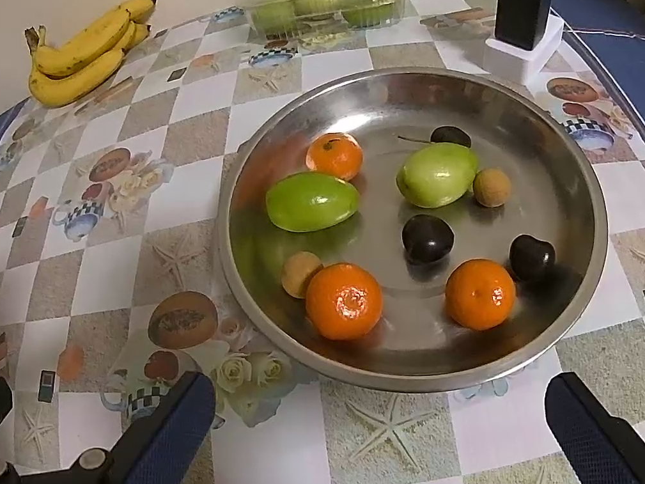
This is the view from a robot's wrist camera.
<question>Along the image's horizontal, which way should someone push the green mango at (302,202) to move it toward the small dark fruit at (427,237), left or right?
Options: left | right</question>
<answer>right</answer>
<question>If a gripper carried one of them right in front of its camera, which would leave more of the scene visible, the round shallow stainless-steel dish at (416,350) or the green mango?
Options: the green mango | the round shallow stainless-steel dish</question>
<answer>the green mango</answer>
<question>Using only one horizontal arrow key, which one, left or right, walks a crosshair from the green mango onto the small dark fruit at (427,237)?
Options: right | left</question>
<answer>right</answer>
